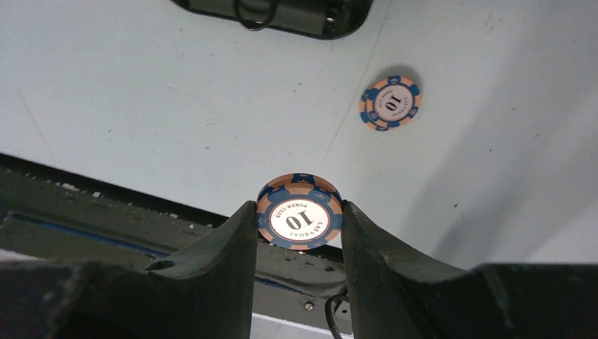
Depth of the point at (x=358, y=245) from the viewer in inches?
4

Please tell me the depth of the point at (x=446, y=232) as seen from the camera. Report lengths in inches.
12

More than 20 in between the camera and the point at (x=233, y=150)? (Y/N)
N.

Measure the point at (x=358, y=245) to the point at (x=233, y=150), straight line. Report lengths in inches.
7

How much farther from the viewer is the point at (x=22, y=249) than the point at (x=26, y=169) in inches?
2

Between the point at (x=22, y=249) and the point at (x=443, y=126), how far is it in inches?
18

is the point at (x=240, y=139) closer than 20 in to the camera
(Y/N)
Y.

